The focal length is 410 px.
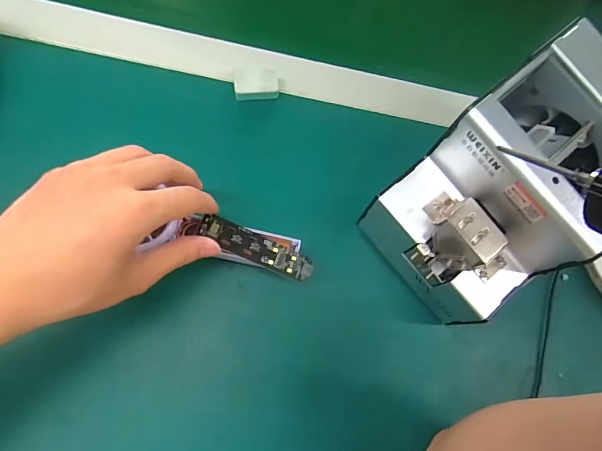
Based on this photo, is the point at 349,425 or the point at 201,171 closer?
the point at 349,425

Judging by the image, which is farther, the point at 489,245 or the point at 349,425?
the point at 349,425

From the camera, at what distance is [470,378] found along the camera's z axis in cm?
34.8

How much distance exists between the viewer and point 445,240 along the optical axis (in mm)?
290

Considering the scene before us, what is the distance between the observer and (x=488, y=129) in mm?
254

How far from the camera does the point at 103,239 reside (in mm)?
244

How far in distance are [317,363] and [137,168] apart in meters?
0.218

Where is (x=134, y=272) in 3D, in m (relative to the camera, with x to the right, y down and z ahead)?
(-0.105, 0.031, 0.275)

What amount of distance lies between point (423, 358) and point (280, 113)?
262mm

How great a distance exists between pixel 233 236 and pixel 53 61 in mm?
236

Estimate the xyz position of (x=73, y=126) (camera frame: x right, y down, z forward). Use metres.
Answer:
(-0.198, -0.085, 0.398)

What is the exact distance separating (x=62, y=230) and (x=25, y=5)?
0.914 feet

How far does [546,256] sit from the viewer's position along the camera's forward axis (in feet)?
0.937

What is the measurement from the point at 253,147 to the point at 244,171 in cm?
2.3

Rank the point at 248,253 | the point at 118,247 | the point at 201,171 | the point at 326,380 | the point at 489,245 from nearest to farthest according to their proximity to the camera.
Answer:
the point at 118,247, the point at 489,245, the point at 248,253, the point at 326,380, the point at 201,171

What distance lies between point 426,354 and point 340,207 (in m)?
0.156

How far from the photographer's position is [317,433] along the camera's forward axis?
0.348 metres

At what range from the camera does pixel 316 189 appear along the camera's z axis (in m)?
0.389

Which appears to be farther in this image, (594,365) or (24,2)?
(24,2)

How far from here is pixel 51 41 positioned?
404 millimetres

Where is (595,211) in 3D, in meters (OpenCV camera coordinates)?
(0.108, -0.005, 0.142)

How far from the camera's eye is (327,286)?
1.237ft

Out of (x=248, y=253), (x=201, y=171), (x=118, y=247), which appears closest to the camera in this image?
(x=118, y=247)
